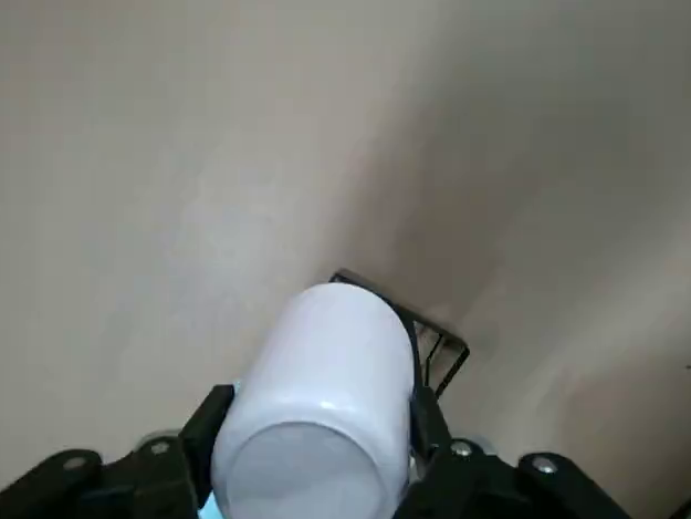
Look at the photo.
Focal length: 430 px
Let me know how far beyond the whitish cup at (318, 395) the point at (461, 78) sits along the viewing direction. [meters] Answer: 0.207
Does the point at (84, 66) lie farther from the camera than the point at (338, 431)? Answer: yep
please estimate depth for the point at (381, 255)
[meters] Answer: 0.359
